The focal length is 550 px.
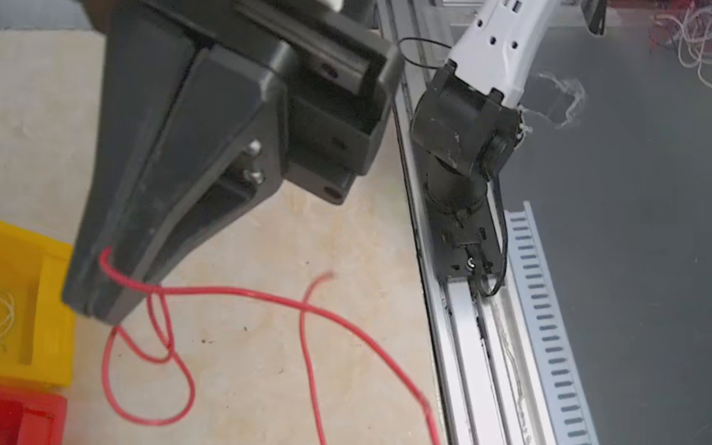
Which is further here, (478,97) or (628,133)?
(628,133)

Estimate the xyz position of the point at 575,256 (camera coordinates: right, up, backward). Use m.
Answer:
(0.232, -0.035, -0.550)

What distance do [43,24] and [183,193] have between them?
709mm

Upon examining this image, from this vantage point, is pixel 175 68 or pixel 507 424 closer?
pixel 175 68

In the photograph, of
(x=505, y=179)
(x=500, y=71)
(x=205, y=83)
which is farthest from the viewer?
(x=505, y=179)

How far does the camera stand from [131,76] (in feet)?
0.515

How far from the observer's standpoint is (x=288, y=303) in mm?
523

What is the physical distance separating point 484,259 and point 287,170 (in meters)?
0.368

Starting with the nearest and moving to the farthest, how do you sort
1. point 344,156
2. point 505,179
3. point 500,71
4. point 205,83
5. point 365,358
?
point 205,83 → point 344,156 → point 500,71 → point 365,358 → point 505,179

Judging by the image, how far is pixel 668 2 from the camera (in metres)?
0.746

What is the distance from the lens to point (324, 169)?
207 millimetres

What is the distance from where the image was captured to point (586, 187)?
596 mm

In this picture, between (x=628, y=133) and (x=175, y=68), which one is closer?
(x=175, y=68)

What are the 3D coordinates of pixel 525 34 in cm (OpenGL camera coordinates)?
(13.8, 13.9, -43.8)

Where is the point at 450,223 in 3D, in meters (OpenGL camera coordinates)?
(0.099, -0.003, -0.551)

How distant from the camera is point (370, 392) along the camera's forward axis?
481 millimetres

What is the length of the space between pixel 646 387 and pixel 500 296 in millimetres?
157

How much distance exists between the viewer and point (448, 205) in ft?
1.806

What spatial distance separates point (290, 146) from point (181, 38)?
5.6cm

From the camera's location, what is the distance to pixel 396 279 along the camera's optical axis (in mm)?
538

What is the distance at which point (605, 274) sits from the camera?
1.771ft

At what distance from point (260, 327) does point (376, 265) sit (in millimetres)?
124

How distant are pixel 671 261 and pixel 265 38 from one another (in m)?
0.540
